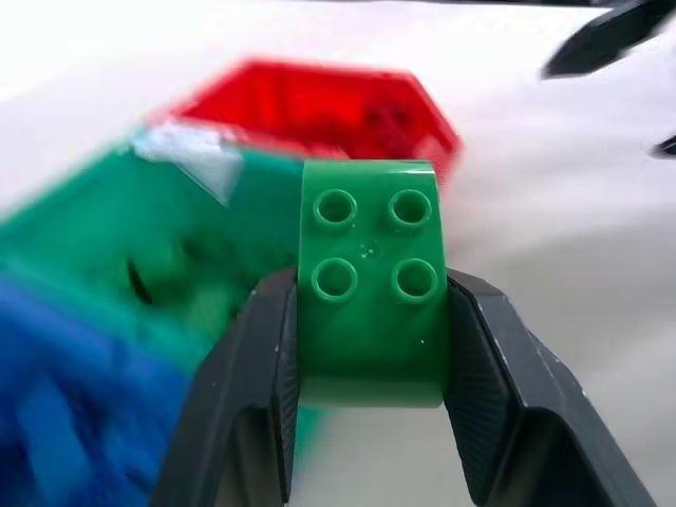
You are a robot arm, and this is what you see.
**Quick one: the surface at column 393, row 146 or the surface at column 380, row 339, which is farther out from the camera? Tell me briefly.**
The surface at column 393, row 146, by depth.

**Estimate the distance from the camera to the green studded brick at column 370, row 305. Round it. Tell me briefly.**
It's roughly 8 centimeters from the lens.

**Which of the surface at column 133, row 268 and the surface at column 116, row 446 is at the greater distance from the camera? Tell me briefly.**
That's the surface at column 133, row 268.

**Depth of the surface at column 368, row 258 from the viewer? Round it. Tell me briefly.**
It's roughly 8 centimeters from the lens.

